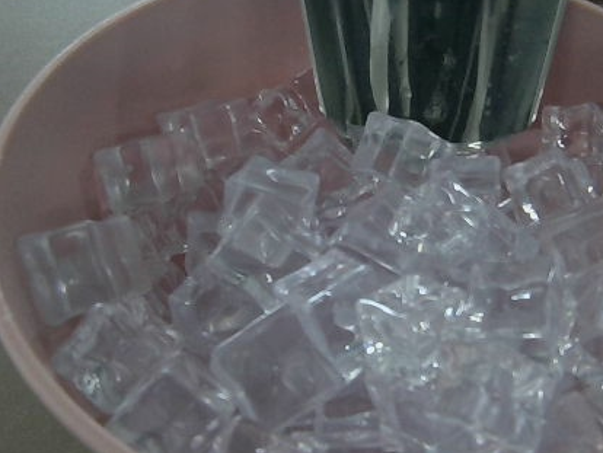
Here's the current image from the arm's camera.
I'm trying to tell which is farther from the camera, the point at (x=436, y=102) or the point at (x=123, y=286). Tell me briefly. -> The point at (x=436, y=102) is further away.
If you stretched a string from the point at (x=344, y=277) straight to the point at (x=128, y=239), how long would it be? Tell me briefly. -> Best guess: 66 mm.
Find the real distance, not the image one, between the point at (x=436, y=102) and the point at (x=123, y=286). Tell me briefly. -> Just about 120 mm.
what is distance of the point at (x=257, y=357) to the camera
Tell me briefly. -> That's 185 mm.
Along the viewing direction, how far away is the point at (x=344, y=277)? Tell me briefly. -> Maybe 199 mm.
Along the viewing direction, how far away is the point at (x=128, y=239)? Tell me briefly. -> Looks like 208 mm.
